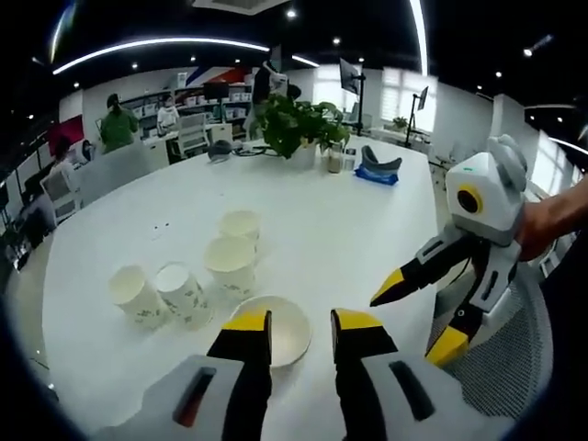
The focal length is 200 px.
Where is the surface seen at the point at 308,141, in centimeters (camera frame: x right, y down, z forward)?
(3.8, -31.4, 72.9)

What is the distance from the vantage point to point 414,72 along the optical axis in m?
3.473

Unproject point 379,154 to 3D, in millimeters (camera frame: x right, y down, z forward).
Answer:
(538, -431, 1157)

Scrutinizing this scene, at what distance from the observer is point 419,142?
2.522 meters

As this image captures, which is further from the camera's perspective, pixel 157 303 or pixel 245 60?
pixel 245 60

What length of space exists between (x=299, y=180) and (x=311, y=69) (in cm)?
643.5

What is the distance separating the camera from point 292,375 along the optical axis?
18.4cm

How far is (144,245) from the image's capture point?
1.160 ft

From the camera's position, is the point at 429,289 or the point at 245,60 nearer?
the point at 429,289

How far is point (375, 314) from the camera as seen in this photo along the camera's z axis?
25.9cm

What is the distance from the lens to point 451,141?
375.4 cm

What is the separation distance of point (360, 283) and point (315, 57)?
21.400ft

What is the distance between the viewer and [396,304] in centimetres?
27.2

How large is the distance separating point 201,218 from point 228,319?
0.303m

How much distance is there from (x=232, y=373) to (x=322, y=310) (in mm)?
244

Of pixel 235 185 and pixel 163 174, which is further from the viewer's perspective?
pixel 163 174

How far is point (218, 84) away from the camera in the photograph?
310.2 centimetres
